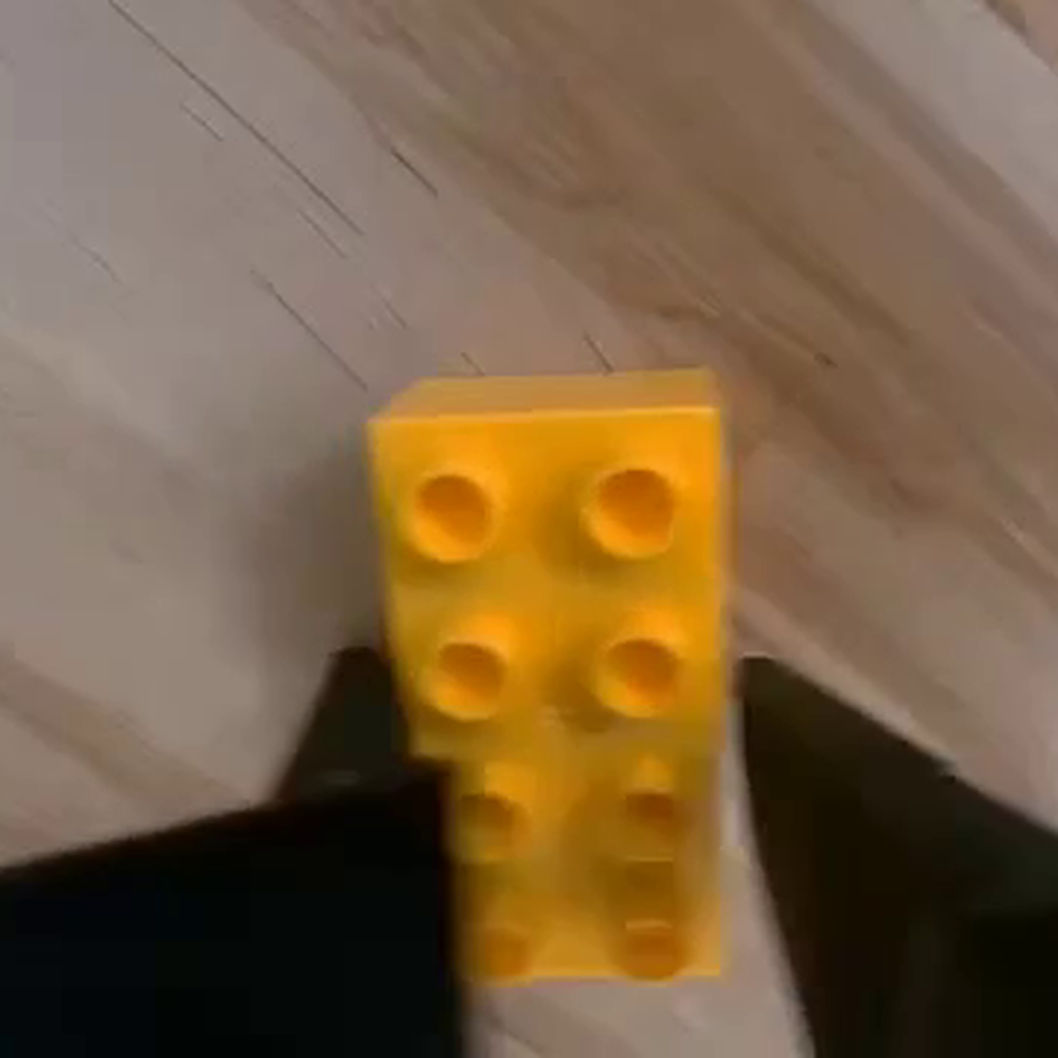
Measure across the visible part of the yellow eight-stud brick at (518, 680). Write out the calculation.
True span ≈ 3.0 cm
Edges: (398, 686), (730, 672)
Span in the image = √((730 − 398)² + (686 − 672)²) = 332 px
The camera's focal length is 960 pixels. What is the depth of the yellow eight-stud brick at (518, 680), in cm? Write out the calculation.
Distance from the camera = focal length × true span / span in the image = 960 × 3.0 / 332 = 8.7 cm
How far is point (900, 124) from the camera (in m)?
0.095
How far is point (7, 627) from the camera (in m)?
0.117
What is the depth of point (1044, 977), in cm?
4.9
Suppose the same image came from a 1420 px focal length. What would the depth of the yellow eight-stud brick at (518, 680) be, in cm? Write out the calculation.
Distance from the camera = focal length × true span / span in the image = 1420 × 3.0 / 332 = 12.8 cm
